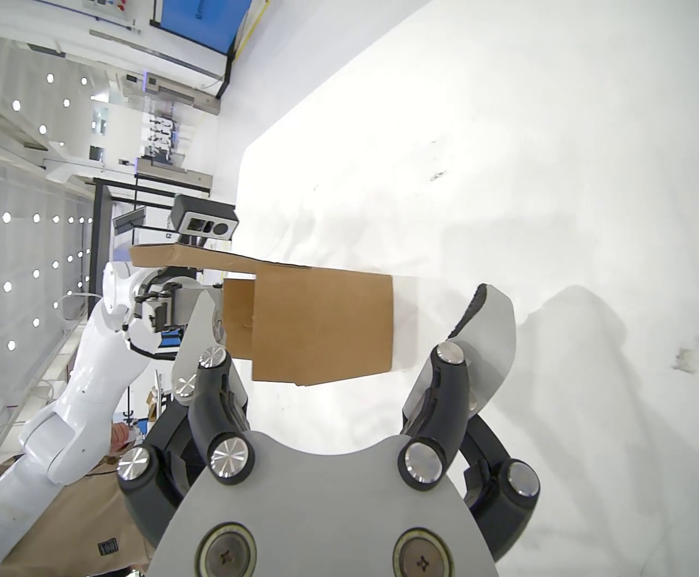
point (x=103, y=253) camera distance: 117.3 cm
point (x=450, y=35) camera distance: 17.3 cm
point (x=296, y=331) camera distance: 17.3 cm
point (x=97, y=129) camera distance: 404.9 cm
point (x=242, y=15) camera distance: 265.7 cm
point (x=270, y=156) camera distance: 46.0 cm
